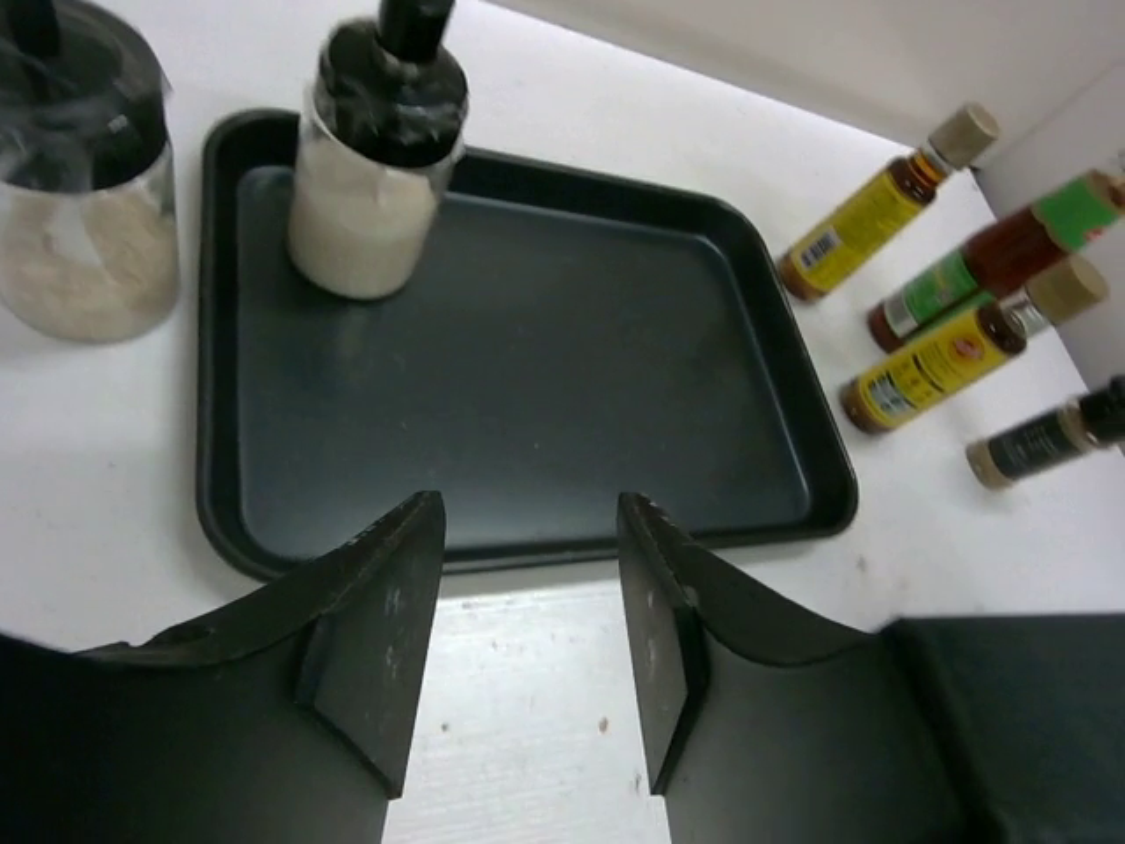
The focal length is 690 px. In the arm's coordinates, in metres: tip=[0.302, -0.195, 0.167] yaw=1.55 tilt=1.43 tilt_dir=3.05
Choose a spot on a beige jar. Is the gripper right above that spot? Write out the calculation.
Beige jar: pixel (88, 203)
Spot straight below the gripper: (372, 655)
Error right in the image ≈ -0.123 m
Error up in the image ≈ 0.110 m
Image right, in the arm's axes = (cos(yaw), sin(yaw)) = (cos(1.55), sin(1.55)) = (0.021, 1.000)
Image up, in the arm's axes = (-sin(yaw), cos(yaw)) = (-1.000, 0.021)
Move = error right × image right + error up × image up = -0.123 × (0.021, 1.000) + 0.110 × (-1.000, 0.021) = (-0.113, -0.121) m
New position = tip + move = (0.302, -0.195) + (-0.113, -0.121) = (0.189, -0.316) m
Length of the move = √((-0.113)² + (-0.121)²) = 0.166 m
Lined up (within 0.02 m)? 0.166 ≥ 0.02, so no
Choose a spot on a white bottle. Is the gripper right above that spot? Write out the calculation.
White bottle: pixel (370, 185)
Spot straight below the gripper: (372, 655)
Error right in the image ≈ -0.040 m
Error up in the image ≈ 0.161 m
Image right, in the arm's axes = (cos(yaw), sin(yaw)) = (cos(1.55), sin(1.55)) = (0.021, 1.000)
Image up, in the arm's axes = (-sin(yaw), cos(yaw)) = (-1.000, 0.021)
Move = error right × image right + error up × image up = -0.040 × (0.021, 1.000) + 0.161 × (-1.000, 0.021) = (-0.162, -0.037) m
New position = tip + move = (0.302, -0.195) + (-0.162, -0.037) = (0.140, -0.232) m
Length of the move = √((-0.162)² + (-0.037)²) = 0.166 m
Lined up (within 0.02 m)? 0.166 ≥ 0.02, so no
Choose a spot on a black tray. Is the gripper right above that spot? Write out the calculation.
Black tray: pixel (528, 387)
Spot straight below the gripper: (372, 655)
Error right in the image ≈ 0.062 m
Error up in the image ≈ 0.141 m
Image right, in the arm's axes = (cos(yaw), sin(yaw)) = (cos(1.55), sin(1.55)) = (0.021, 1.000)
Image up, in the arm's axes = (-sin(yaw), cos(yaw)) = (-1.000, 0.021)
Move = error right × image right + error up × image up = 0.062 × (0.021, 1.000) + 0.141 × (-1.000, 0.021) = (-0.140, 0.065) m
New position = tip + move = (0.302, -0.195) + (-0.140, 0.065) = (0.162, -0.130) m
Length of the move = √((-0.140)² + 0.065²) = 0.154 m
Lined up (within 0.02 m)? 0.154 ≥ 0.02, so no
